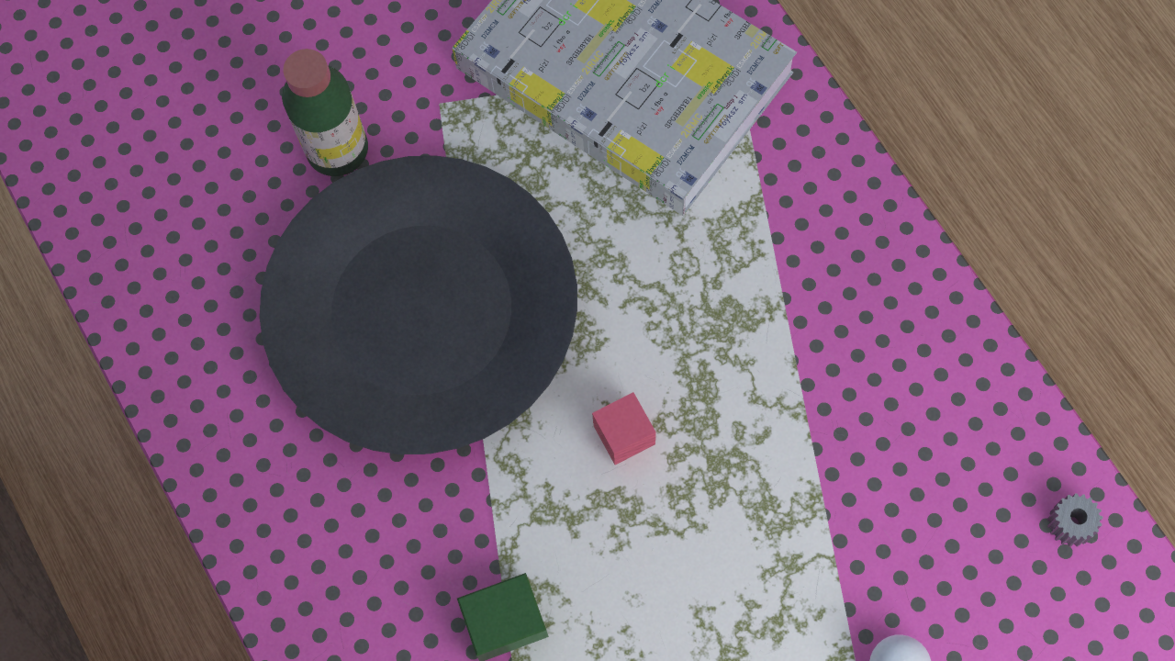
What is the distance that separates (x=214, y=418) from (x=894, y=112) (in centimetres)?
109.4

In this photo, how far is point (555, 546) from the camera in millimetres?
1152

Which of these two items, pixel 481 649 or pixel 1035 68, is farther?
pixel 1035 68

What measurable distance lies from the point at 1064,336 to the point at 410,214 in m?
0.970

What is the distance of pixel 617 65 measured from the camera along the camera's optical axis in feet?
4.058

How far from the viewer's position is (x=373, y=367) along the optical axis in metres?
1.195

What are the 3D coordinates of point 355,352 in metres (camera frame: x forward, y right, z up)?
(1.199, -0.165, -0.016)

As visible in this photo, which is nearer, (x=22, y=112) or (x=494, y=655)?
(x=494, y=655)

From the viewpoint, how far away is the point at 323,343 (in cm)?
119.9

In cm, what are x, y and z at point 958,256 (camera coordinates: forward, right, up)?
(121.4, 26.7, 5.3)

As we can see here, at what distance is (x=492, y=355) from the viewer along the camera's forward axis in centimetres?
119.5

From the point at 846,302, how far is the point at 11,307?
3.797 feet

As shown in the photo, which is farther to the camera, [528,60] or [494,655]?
[528,60]

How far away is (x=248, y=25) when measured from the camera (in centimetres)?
129.6

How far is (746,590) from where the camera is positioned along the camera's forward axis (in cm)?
113.7

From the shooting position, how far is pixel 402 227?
1.230 m

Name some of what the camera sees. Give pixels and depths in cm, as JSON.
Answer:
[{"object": "gear", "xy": [1080, 513], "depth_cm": 113.4}, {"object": "book", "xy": [632, 81], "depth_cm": 123.2}]

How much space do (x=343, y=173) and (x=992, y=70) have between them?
41.52 inches
